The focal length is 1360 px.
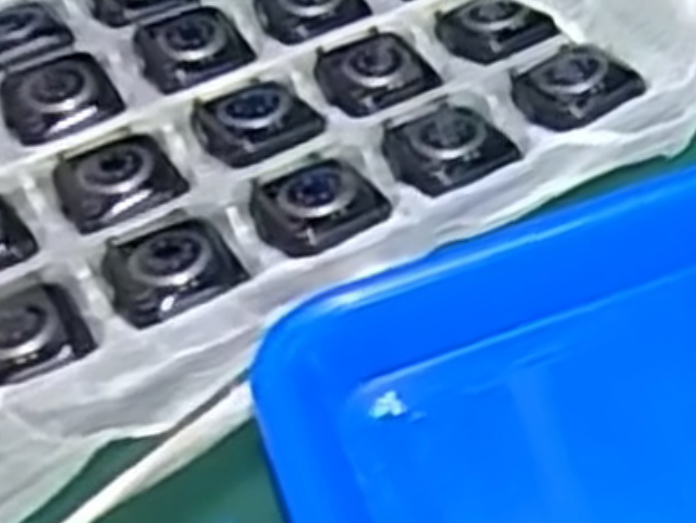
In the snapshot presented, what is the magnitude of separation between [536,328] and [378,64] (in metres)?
0.148

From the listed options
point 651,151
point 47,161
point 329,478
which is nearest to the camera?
point 329,478

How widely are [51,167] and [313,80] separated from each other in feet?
0.310

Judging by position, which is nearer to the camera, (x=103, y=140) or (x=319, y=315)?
(x=319, y=315)

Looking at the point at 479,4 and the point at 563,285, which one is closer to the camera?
the point at 563,285

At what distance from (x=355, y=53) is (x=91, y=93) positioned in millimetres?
98

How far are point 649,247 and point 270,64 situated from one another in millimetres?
177

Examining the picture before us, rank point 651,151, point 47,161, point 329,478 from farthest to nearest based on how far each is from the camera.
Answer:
point 47,161 → point 651,151 → point 329,478

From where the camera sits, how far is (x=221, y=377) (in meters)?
0.410

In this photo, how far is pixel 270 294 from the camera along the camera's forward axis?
0.426 metres

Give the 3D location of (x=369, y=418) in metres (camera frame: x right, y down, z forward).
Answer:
(0.007, 0.044, 0.390)

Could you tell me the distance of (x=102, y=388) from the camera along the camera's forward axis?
0.414 meters

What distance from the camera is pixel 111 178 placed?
0.485 metres

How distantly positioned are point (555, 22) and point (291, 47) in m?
0.099

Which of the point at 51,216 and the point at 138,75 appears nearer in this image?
the point at 51,216

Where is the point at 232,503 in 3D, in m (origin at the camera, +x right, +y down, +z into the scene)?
(-0.030, 0.066, 0.387)

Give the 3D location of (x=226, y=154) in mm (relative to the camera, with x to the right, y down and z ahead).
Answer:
(-40, -37, 486)

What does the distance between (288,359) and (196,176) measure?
114mm

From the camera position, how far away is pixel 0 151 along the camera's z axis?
50.9 centimetres

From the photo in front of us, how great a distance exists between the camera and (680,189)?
1.327 ft

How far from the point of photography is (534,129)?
46.6 cm

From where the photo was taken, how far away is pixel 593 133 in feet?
1.482

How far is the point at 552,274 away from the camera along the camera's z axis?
0.401 meters
